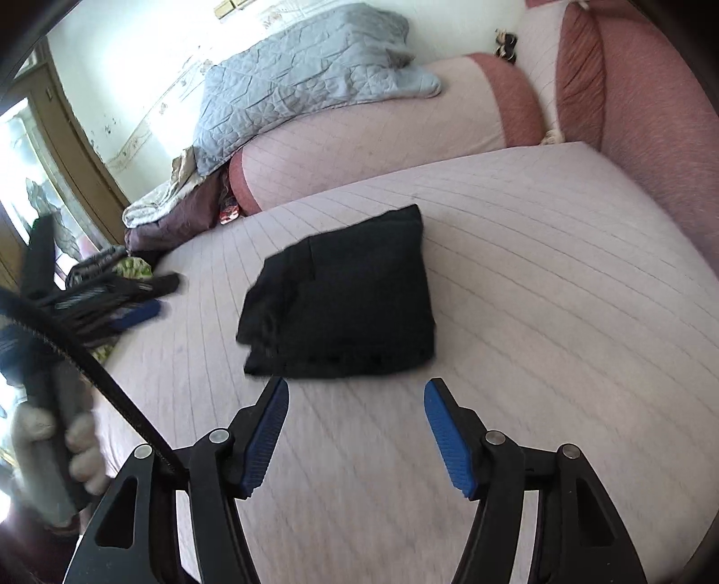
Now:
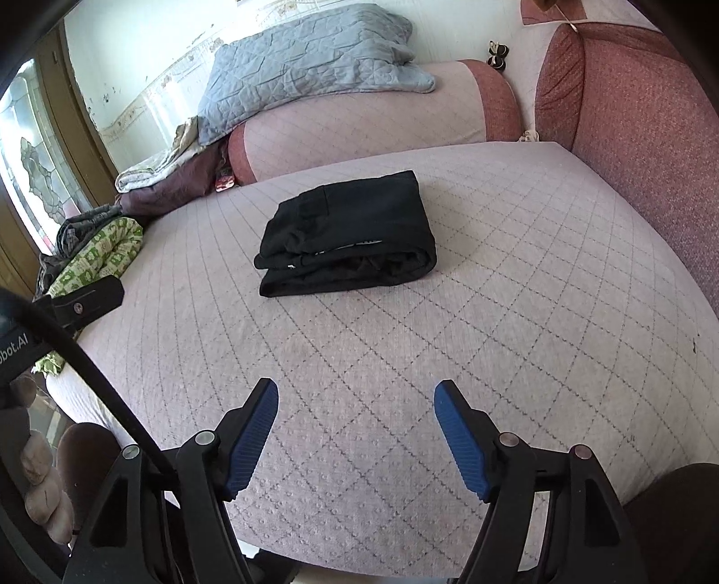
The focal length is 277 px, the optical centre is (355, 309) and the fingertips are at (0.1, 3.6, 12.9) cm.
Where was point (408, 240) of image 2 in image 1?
[402, 321]
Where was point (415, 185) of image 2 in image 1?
[417, 229]
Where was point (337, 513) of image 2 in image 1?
out of view
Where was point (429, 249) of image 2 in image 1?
[426, 337]
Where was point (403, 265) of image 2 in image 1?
[395, 358]
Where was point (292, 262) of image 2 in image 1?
[269, 351]
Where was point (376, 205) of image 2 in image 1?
[367, 265]
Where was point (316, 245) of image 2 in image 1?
[294, 330]
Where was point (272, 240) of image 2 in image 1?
[250, 317]
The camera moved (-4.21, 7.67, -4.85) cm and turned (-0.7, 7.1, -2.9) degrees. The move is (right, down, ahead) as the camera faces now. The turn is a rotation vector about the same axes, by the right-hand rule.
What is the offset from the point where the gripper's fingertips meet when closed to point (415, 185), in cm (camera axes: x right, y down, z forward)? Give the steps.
Match in image 1: (417, 229)
Lens distortion: too large to triangulate
Depth: about 30.3 cm
Right of the camera: about 7.2 cm
Down from the camera: about -15.0 cm
From the fingertips = (right, down, depth) - fingertips = (7.2, -15.0, 30.3) - (0.1, 3.6, 12.9) = (7.1, -18.6, 17.4) cm
Is that point where the fingertips would close? no
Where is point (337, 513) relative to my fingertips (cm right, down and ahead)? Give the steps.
Match in image 1: out of view, so can't triangulate
Depth: about 14.3 cm
Right of the camera: about -1.2 cm
Down from the camera: about 13.1 cm
From the fingertips = (right, down, depth) - fingertips = (-1.2, 13.1, 14.3) - (0.1, 3.6, 12.9) = (-1.3, 9.5, 1.4) cm
Is that point where the fingertips would close? no
